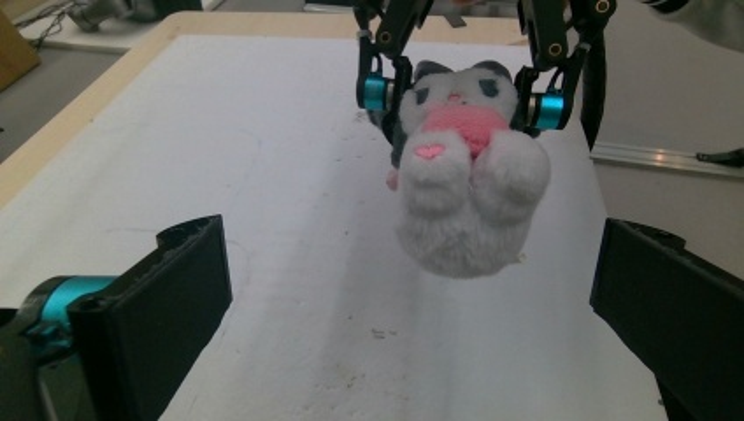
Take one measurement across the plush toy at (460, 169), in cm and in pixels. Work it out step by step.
Real size ≈ 4.5 cm
Opposite edges: (395, 169), (548, 169)
Size in the image = 548 - 395 = 153 px
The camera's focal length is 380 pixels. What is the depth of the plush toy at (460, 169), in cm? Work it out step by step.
Distance from the camera = focal length × real size / size in the image = 380 × 4.5 / 153 = 11.2 cm
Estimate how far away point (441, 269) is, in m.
0.124
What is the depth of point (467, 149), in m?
0.117
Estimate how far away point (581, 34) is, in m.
0.159
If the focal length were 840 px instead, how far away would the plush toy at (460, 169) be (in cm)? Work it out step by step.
Distance from the camera = focal length × real size / size in the image = 840 × 4.5 / 153 = 24.7 cm
